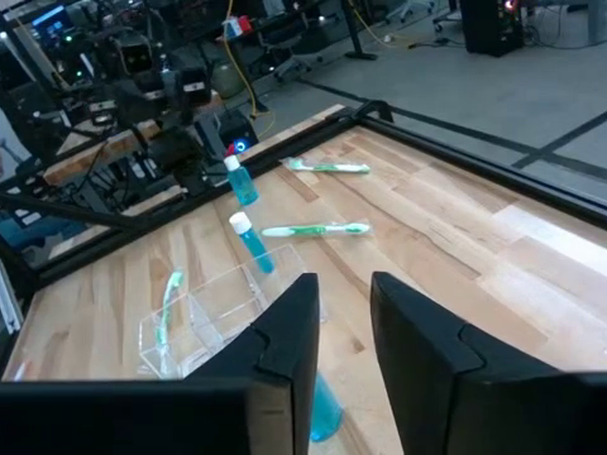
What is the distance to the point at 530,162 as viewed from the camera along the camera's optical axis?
1973 millimetres

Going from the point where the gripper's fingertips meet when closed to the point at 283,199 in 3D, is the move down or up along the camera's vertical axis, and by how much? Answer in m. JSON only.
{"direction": "up", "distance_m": 0.068}

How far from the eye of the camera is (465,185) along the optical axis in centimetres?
55.8

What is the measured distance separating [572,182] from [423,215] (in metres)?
1.586

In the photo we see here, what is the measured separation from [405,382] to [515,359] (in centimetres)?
2.5

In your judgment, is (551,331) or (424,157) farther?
(424,157)

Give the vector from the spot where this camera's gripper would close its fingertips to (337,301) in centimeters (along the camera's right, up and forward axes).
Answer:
(2.5, -6.7, 36.1)

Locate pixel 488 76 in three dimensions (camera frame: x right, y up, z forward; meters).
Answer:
(1.372, 1.118, 2.986)

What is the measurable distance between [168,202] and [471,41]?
11.158 ft

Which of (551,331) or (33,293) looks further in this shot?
(33,293)

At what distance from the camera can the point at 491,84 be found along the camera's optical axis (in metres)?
2.867

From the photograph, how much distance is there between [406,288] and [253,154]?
86.9cm

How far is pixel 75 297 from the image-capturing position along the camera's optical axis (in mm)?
710

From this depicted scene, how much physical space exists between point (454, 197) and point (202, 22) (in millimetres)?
3951

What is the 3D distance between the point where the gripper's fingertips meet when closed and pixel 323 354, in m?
0.325

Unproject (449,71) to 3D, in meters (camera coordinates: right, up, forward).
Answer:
(1.204, 1.285, 3.334)

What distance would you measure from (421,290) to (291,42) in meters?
4.772

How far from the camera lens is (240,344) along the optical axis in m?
0.068

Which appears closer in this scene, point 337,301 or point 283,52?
point 337,301

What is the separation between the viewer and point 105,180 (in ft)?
5.722

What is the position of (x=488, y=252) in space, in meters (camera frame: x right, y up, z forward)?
(0.202, -0.027, 0.442)

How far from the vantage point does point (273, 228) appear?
2.141ft

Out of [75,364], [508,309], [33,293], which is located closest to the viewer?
[508,309]

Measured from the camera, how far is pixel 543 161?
6.380ft

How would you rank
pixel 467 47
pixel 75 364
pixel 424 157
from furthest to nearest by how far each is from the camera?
1. pixel 467 47
2. pixel 424 157
3. pixel 75 364

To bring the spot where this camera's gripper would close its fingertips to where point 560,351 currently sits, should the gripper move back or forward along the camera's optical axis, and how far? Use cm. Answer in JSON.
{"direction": "forward", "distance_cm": 21.7}

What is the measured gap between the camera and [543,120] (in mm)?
2237
